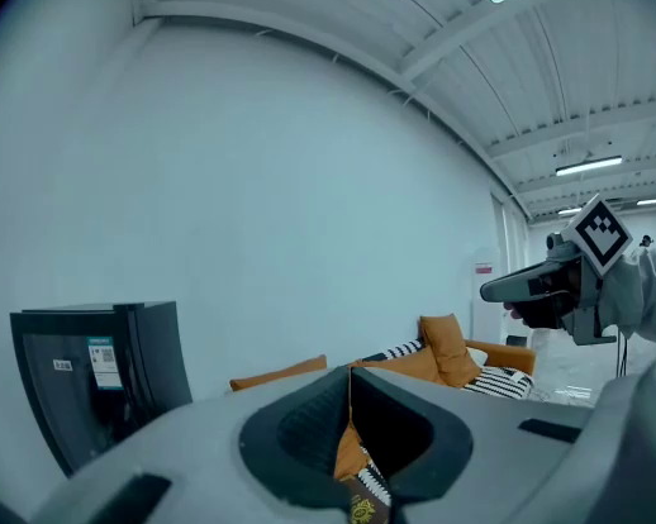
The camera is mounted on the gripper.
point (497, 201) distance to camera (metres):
2.98
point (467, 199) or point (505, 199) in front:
point (467, 199)
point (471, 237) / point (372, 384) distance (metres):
2.28
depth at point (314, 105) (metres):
1.00
